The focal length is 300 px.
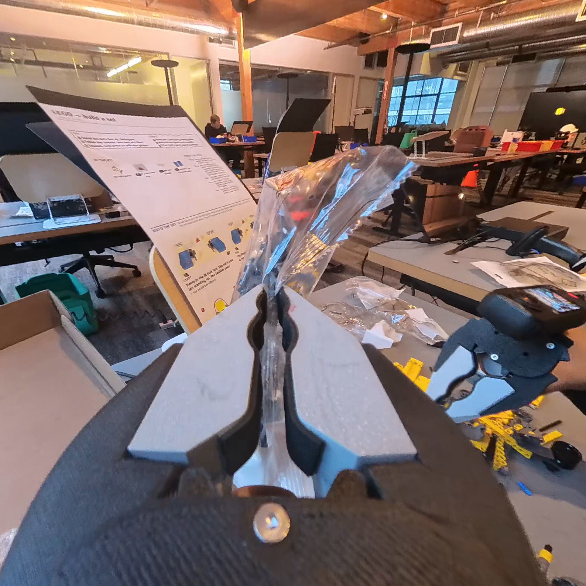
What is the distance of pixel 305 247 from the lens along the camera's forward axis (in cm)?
14.0

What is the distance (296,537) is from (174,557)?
0.019m

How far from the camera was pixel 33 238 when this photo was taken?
3.957 ft

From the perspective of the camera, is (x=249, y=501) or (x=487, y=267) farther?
(x=487, y=267)

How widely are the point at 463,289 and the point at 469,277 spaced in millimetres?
48

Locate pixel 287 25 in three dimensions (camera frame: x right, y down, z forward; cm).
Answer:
(-12.5, -439.4, 530.2)

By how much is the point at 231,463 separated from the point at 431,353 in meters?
0.635

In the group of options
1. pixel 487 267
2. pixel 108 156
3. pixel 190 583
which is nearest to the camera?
pixel 190 583

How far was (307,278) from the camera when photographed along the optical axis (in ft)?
0.480

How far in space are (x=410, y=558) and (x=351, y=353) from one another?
53 millimetres

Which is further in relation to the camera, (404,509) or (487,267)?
(487,267)

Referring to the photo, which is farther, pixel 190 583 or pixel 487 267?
pixel 487 267

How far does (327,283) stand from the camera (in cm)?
241.6

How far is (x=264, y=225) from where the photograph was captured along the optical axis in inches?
5.89

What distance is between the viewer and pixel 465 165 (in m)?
3.548

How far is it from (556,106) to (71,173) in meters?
7.292

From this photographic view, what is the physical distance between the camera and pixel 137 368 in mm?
541

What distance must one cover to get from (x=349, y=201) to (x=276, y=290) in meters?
0.053

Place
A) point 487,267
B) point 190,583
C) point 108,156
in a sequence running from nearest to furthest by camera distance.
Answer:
point 190,583 < point 108,156 < point 487,267

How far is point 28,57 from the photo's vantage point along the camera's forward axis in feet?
15.760

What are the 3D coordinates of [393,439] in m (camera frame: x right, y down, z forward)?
(0.022, 0.033, 0.066)

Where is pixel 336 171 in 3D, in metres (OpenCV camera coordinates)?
(0.019, -0.055, 0.143)

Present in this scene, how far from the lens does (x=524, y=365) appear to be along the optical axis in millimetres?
290
